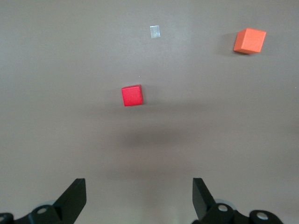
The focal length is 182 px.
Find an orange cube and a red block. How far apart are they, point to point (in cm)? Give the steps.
Orange cube: pixel (249, 40), depth ≈ 44.2 cm
Red block: pixel (132, 95), depth ≈ 47.7 cm
Gap in the image plane ≈ 32.1 cm
Depth gap = 47.7 − 44.2 = 3.5 cm
Straight-line distance = √(gap in the image plane² + depth gap²) = √(32.1² + 3.5²) = 32.3 cm
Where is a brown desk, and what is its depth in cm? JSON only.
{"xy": [55, 70], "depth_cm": 51.3}
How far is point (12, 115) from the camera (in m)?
0.55
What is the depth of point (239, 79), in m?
0.51
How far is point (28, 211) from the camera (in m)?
0.64
